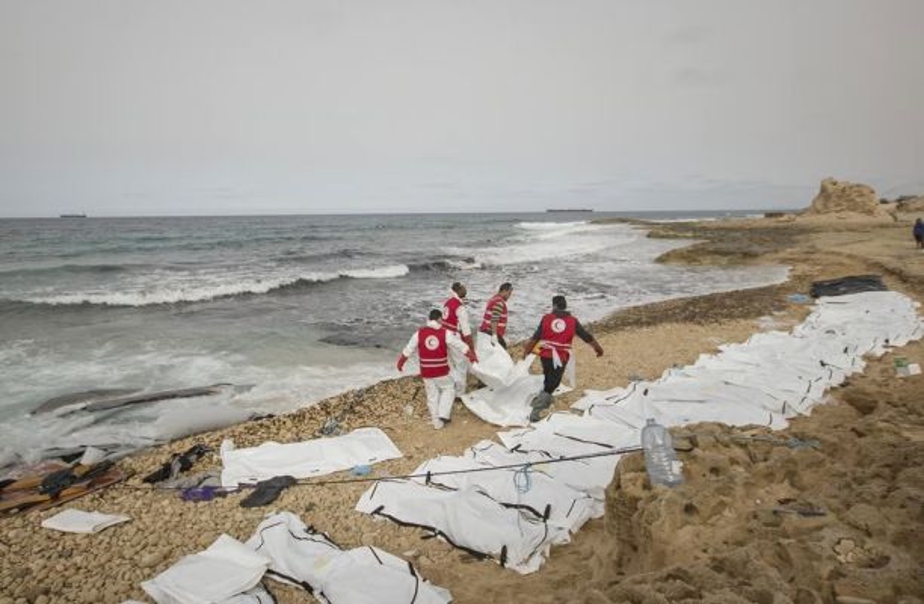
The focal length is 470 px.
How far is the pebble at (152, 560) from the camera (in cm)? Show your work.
Edges: (139, 565), (169, 550)
Real size ≈ 30.5 cm
Size in pixels = √((169 − 139)² + (565 − 550)²) = 34 px
Depth = focal length × real size ÷ size in pixels = 470 × 30.5 ÷ 34 = 421.6 cm
